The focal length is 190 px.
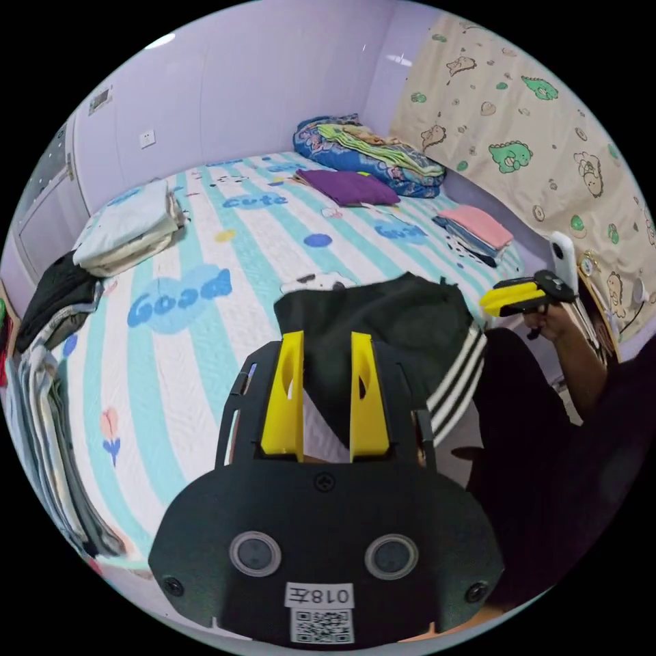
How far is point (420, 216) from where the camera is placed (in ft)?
3.589

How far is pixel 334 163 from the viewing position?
1256mm

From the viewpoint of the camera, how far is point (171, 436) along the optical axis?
0.286 meters

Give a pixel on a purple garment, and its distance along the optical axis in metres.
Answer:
[348, 186], 0.931 metres

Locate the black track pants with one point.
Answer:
(396, 321)

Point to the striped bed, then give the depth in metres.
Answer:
(205, 342), 0.411 metres

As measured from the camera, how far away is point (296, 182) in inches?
39.84

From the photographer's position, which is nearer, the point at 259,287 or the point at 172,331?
the point at 172,331

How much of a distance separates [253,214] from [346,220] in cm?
43.7

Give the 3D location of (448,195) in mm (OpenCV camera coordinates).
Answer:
(1188, -1383, 1400)

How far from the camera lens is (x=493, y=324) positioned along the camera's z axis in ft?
2.355

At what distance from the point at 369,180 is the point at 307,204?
0.546 m

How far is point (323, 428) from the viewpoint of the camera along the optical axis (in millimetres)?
353

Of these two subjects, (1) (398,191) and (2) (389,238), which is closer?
(2) (389,238)

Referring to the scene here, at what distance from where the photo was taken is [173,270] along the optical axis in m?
0.511

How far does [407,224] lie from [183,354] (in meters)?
1.212

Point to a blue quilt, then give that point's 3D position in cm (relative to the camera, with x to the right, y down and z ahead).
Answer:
[348,161], at (15.4, -139.5, 118.3)

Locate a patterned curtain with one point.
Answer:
(533,137)

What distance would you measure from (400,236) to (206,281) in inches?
34.58

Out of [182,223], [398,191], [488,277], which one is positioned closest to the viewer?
[182,223]

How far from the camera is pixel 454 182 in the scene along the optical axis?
1254 millimetres

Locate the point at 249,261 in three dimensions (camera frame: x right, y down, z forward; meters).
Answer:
(-0.266, -0.238, 0.578)
